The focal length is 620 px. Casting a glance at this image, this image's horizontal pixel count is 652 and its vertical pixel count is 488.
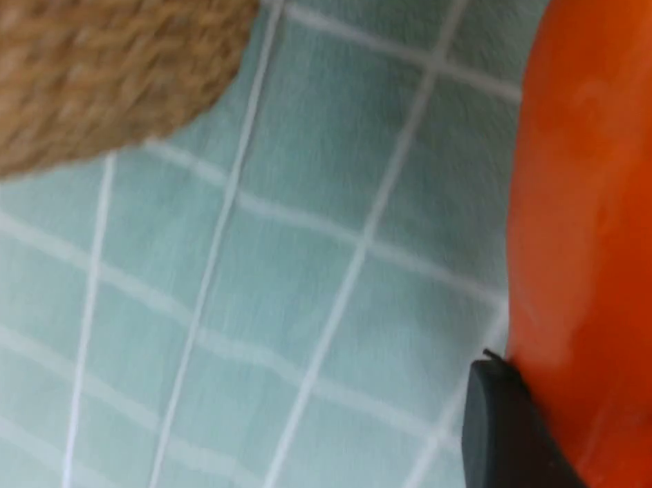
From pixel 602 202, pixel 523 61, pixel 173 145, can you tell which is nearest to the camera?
pixel 602 202

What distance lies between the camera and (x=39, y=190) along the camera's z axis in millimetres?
200

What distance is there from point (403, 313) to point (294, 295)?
0.032 meters

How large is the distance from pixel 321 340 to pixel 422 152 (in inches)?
2.46

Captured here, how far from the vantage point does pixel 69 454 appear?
244 millimetres

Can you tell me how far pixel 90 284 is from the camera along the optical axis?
20.6 centimetres

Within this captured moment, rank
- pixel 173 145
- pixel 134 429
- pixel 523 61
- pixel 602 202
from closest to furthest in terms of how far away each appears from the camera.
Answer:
1. pixel 602 202
2. pixel 523 61
3. pixel 173 145
4. pixel 134 429

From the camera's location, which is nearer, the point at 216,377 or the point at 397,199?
the point at 397,199

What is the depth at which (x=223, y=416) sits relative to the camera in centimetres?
20.2

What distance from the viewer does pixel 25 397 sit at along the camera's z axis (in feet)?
0.794

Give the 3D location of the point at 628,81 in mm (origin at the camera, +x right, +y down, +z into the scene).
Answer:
(34, -18, 71)

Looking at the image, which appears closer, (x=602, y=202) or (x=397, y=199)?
(x=602, y=202)

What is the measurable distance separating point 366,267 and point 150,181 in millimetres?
68

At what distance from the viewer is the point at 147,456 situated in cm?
22.5

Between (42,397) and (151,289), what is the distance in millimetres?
81

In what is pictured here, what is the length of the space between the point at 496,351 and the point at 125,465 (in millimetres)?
150

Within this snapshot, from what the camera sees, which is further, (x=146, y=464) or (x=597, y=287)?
(x=146, y=464)

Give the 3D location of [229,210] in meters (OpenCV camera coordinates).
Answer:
(-0.027, -0.009, 0.173)

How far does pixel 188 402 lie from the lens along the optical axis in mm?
207

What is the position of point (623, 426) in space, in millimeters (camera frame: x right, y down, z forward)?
(43, 26, 89)

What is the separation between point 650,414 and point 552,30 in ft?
0.178

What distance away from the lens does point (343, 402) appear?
181mm

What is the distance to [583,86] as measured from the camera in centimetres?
7.5
